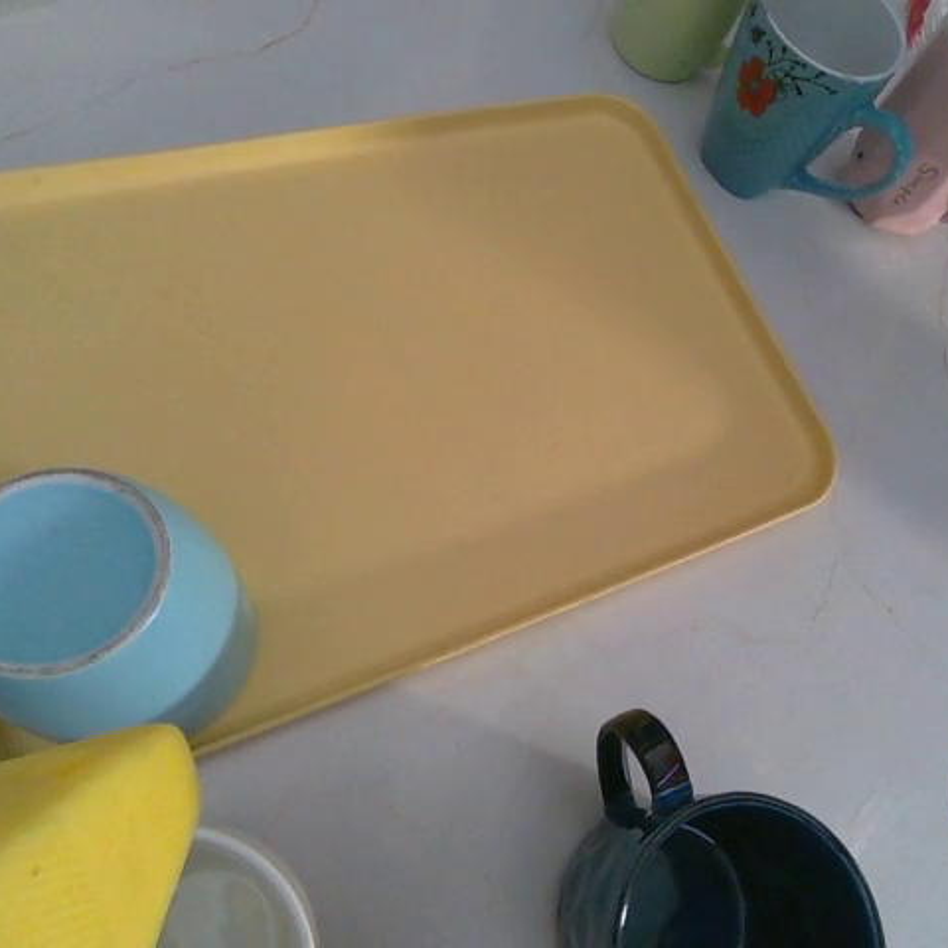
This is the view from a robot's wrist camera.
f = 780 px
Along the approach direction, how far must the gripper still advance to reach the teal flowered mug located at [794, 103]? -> 36.4 cm.
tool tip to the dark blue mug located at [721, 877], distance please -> Looks like 25.2 cm.
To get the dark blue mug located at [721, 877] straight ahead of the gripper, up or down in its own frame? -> For pointing at the dark blue mug located at [721, 877], the required vertical shift in gripper coordinates is down.
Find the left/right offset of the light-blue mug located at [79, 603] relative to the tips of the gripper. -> It comes to 12.9 cm left.
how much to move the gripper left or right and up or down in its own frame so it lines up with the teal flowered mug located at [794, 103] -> The gripper should go 11.2 cm right and 7.1 cm up.
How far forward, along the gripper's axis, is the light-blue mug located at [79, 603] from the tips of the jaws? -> Roughly 9.6 cm ahead of the tips.
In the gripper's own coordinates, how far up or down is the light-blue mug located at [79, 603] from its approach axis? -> The gripper's vertical error to the light-blue mug located at [79, 603], expressed in its own frame, is 4.6 cm down.
